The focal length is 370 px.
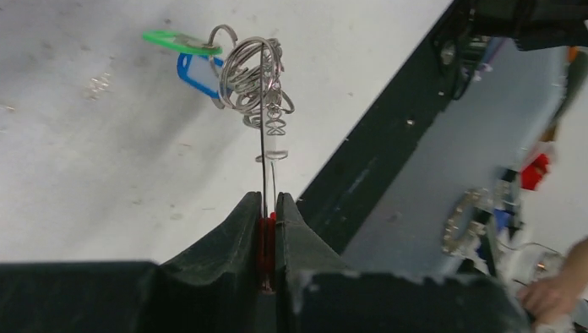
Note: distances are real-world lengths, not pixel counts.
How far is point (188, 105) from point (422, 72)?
32.6 centimetres

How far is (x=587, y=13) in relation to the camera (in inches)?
14.97

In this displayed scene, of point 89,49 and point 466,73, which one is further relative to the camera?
point 466,73

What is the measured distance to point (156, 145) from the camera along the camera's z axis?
0.271m

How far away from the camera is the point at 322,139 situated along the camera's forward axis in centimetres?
39.2

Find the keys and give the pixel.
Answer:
[252, 77]

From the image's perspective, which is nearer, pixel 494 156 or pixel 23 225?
pixel 23 225

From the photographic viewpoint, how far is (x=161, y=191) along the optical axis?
0.287 m

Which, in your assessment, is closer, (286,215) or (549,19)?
(286,215)

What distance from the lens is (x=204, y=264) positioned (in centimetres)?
7.5

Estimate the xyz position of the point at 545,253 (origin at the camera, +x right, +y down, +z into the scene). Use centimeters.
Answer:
(68.1, 23.7, 100.9)

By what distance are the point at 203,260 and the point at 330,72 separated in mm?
315

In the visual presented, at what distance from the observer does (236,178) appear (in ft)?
1.094

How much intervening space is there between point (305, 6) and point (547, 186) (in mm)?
2295

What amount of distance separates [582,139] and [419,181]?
2.072 meters

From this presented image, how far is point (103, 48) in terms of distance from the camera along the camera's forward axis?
0.738 feet

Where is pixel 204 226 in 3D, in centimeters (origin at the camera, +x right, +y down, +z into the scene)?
(-8.1, 5.4, 32.8)

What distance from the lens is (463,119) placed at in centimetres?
60.2
